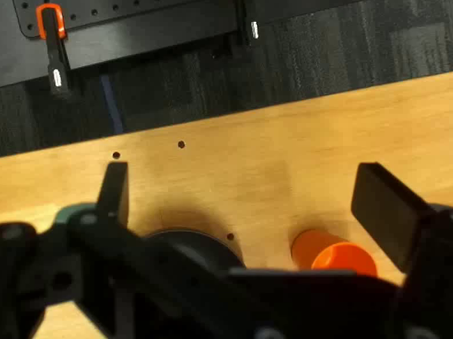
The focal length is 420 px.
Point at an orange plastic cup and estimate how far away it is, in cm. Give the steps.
Location: (320, 250)
Edge pixels: (291, 248), (369, 254)
Apparent size = sqrt((369 - 291)**2 + (254 - 248)**2) = 78 px
Physical size ~ 9.3 cm
Depth = focal length * physical size / apparent size = 420 * 9.3 / 78 = 50.1 cm
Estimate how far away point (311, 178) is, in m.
0.527
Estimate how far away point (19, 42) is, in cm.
51.4
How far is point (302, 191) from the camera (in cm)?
52.7
